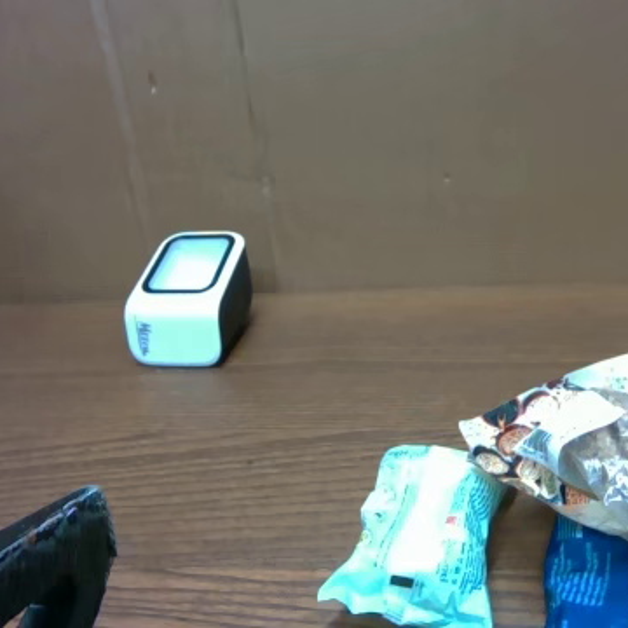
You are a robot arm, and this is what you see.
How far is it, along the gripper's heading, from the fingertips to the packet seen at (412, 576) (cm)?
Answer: 11.1
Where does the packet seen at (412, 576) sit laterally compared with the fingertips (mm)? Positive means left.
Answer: -13
